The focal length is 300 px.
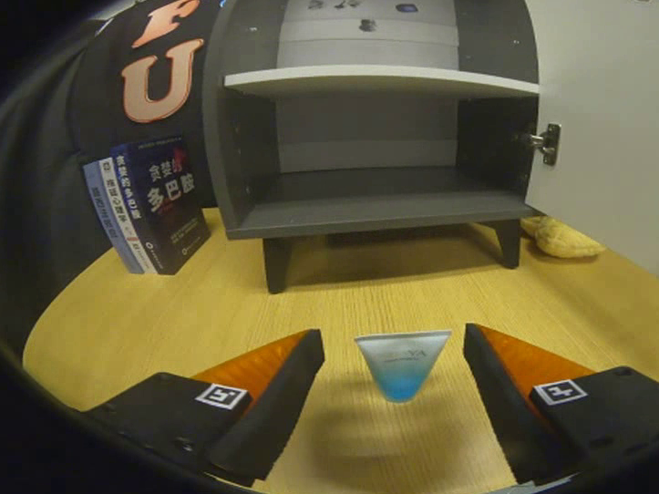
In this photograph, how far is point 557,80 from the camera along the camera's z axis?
23.0cm

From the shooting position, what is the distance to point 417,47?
0.454 m

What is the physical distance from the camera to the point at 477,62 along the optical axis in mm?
405

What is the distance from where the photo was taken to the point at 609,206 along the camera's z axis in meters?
0.216

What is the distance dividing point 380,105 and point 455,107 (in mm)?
174

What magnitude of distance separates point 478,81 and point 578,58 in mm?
139

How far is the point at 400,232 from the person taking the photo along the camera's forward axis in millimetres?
551

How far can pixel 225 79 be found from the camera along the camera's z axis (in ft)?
0.936

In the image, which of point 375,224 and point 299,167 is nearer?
point 375,224

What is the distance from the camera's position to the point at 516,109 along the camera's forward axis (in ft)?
1.159

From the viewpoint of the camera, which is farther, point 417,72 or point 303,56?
point 303,56

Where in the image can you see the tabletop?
(368,295)

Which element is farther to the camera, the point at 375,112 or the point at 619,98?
the point at 375,112

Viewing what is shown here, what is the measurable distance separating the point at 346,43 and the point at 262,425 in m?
0.638

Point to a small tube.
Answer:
(403, 364)

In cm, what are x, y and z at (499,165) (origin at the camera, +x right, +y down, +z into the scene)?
(29.8, -17.0, 45.5)

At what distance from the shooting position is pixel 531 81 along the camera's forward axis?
286 mm

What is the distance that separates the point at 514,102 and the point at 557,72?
0.130 metres

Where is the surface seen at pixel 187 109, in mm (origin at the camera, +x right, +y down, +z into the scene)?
(-371, -368, 603)
